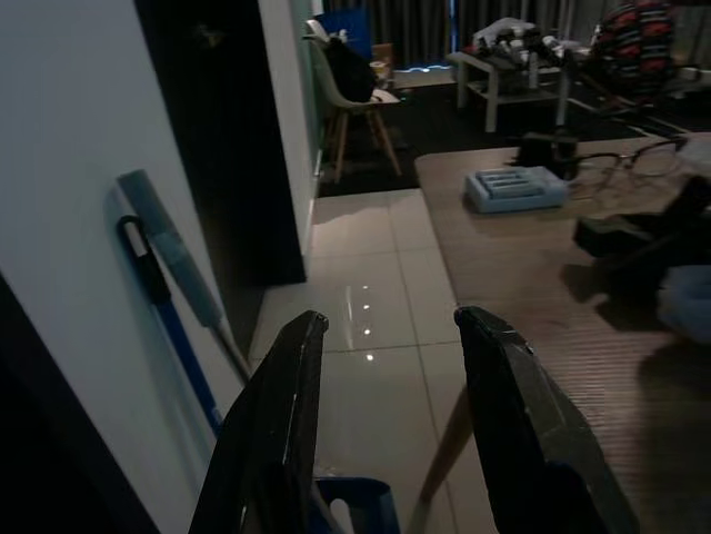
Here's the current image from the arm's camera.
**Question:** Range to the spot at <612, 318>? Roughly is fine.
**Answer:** 0.29 meters

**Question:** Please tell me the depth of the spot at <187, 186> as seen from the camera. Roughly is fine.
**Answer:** 0.66 meters

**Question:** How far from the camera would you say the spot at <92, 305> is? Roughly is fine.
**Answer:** 0.40 meters

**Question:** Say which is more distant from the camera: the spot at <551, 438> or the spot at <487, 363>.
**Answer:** the spot at <487, 363>

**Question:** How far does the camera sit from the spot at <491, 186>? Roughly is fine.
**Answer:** 0.47 meters

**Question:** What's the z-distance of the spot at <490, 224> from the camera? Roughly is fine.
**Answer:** 0.43 meters

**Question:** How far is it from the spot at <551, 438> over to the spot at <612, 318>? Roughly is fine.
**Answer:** 0.26 meters

